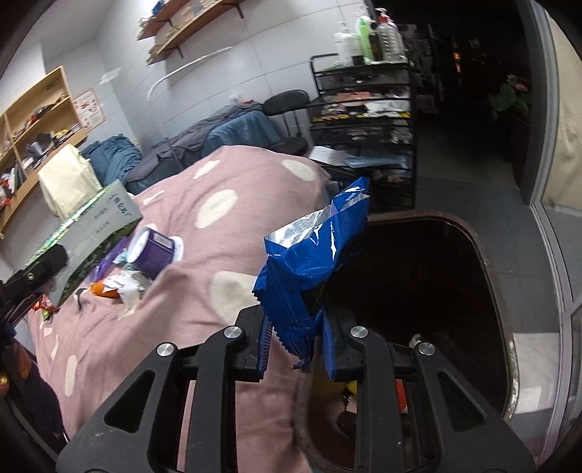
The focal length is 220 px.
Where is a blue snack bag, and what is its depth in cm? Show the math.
Pixel: (304, 250)
Endpoints: (265, 246), (332, 273)
Apparent size = √((332 - 265)² + (273 - 246)²) = 72 px
Physical size ≈ 3.1 cm
Distance from the camera = focal length · physical size / apparent size = 220 · 3.1 / 72 = 9.5 cm
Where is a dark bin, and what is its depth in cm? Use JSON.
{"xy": [419, 275], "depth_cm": 32.5}
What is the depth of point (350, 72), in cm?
60.6
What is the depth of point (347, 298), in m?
0.38
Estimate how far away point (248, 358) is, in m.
0.07
